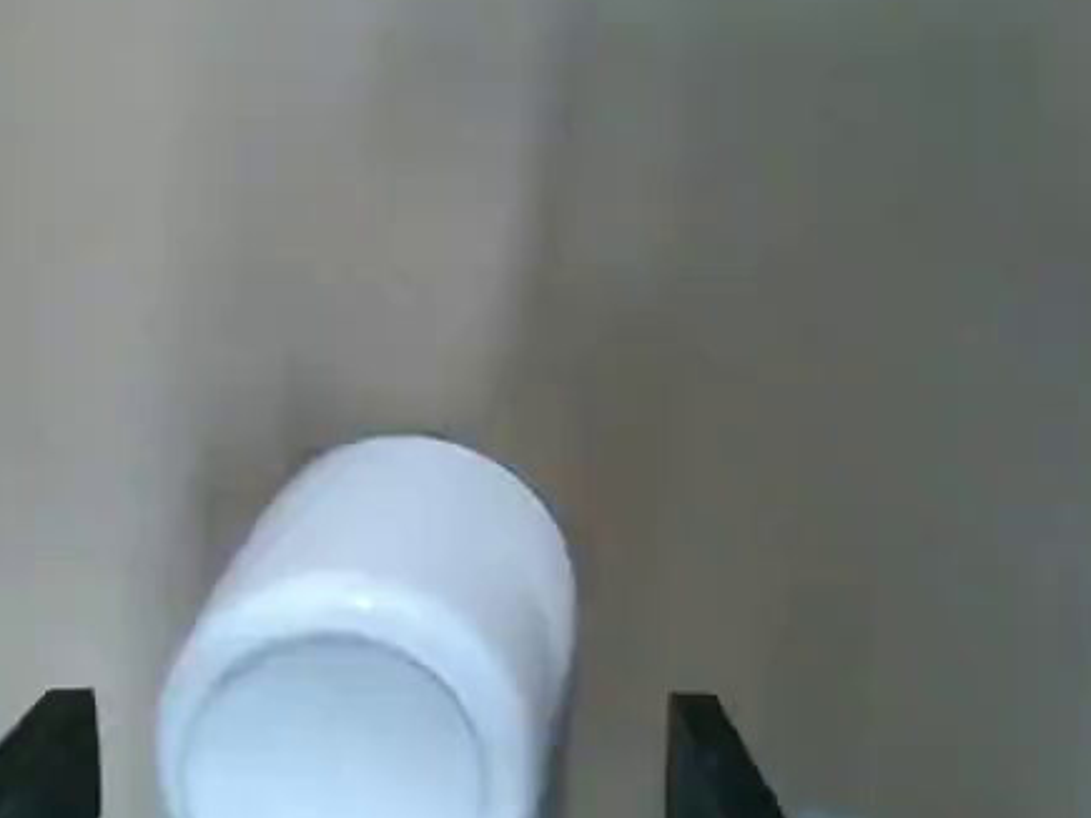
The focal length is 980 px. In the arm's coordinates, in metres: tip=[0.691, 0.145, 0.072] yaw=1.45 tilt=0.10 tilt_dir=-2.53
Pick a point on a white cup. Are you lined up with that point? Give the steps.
White cup: pixel (362, 703)
Spot straight below the gripper: (389, 713)
Gap right in the picture ≈ 0.000 m
Gap up in the picture ≈ 0.010 m
Picture right, in the arm's axes = (cos(yaw), sin(yaw)) = (cos(1.45), sin(1.45)) = (0.121, 0.993)
Picture up, in the arm's axes = (-sin(yaw), cos(yaw)) = (-0.993, 0.121)
Move = gap right · picture right + gap up · picture up = 0.000 · (0.121, 0.993) + 0.010 · (-0.993, 0.121) = (-0.010, 0.001) m
New position = tip + move = (0.691, 0.145) + (-0.010, 0.001) = (0.681, 0.146) m
Distance to move = √((-0.010)² + 0.001²) = 0.010 m
Lined up (within 0.02 m)? 0.010 < 0.02, so yes
